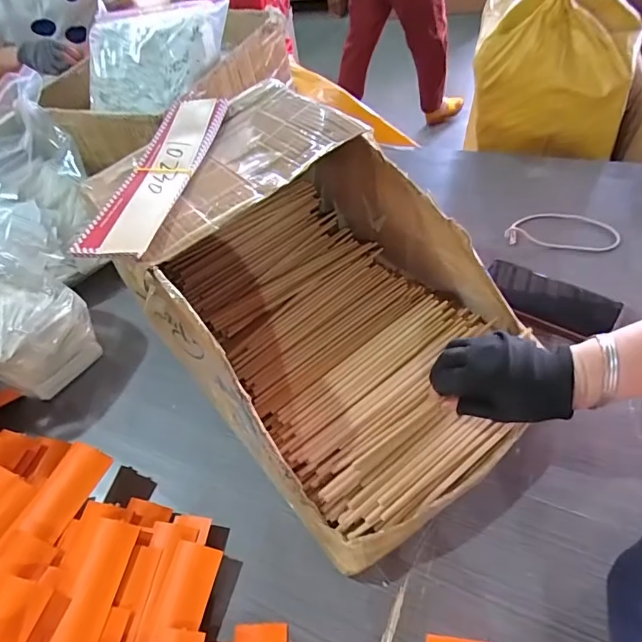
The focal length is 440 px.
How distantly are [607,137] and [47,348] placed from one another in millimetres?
977

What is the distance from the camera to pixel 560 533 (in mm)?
412

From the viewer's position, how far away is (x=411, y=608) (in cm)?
39.3

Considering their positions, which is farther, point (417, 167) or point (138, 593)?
point (417, 167)

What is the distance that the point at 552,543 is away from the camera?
0.41 m

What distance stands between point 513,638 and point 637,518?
15.5cm

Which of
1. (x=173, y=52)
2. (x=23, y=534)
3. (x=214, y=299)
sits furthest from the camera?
(x=173, y=52)

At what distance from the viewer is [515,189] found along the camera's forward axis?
701 mm

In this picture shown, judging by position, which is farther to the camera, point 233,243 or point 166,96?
point 166,96

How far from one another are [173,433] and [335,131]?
39.4cm

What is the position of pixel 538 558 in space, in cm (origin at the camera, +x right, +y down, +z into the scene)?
(19.5, 21.2, 40.4)

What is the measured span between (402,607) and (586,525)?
18.3 cm

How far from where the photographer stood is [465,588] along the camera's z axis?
39.7 cm

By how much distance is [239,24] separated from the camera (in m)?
0.86

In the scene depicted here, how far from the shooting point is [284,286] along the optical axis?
596 mm

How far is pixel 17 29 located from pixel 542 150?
131.8cm

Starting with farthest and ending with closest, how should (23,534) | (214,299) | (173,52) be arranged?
(173,52) > (214,299) > (23,534)

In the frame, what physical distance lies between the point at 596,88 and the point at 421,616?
0.84m

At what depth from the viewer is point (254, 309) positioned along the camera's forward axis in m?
0.57

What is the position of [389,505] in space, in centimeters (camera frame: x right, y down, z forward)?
(6.1, 16.6, 40.3)

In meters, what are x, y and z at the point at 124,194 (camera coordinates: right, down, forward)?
(-0.214, -0.137, 0.478)

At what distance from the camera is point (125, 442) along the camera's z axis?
0.54 meters
